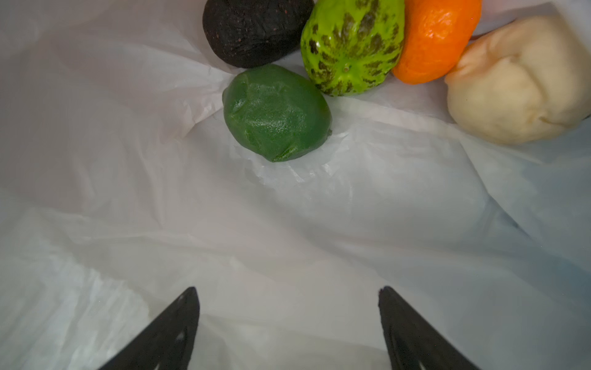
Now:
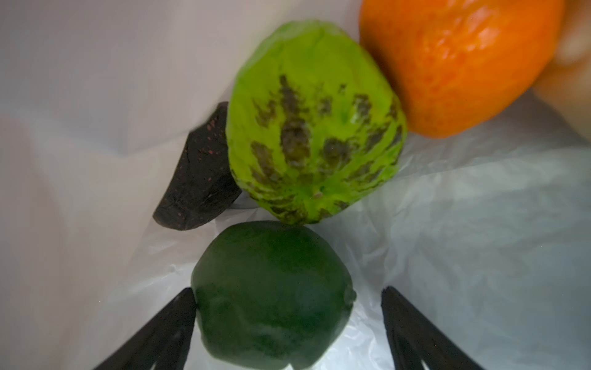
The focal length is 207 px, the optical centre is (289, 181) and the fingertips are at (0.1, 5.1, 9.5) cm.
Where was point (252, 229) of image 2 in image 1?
[293, 72]
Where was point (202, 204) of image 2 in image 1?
[259, 44]
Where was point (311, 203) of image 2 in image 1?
[339, 73]
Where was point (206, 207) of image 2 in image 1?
[258, 48]
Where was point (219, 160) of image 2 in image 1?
[287, 21]
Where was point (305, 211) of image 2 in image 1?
[333, 76]
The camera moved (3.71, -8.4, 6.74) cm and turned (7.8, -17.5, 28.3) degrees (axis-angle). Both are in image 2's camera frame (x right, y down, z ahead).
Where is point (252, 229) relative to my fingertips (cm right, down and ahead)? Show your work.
Match in image 1: (293, 72)
Lens distortion: small, but non-square pixels can throw off triangulation
Estimated depth ≈ 10.2 cm
Right of the camera ≈ -1.8 cm
Down from the camera ≈ 2.2 cm
From the fingertips = (right, down, depth) - fingertips = (-1.8, 2.2, 10.2) - (0.1, 5.1, 9.5) = (-1.9, -2.9, 0.7) cm
Between the fingers? no
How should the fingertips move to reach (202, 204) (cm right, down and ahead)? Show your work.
Match in image 1: (259, 44)
Lens distortion: small, but non-square pixels can throw off triangulation
Estimated depth ≈ 12.6 cm
Right of the camera = (x - centre x) × depth / focal length = (202 - 289) × 12.6 / 207 = -5.3 cm
Down from the camera = (y - centre y) × depth / focal length = (204 - 181) × 12.6 / 207 = 1.4 cm
From the fingertips = (right, down, depth) - fingertips = (-5.3, 1.4, 12.6) - (0.1, 5.1, 9.5) = (-5.4, -3.7, 3.1) cm
Between the fingers? no
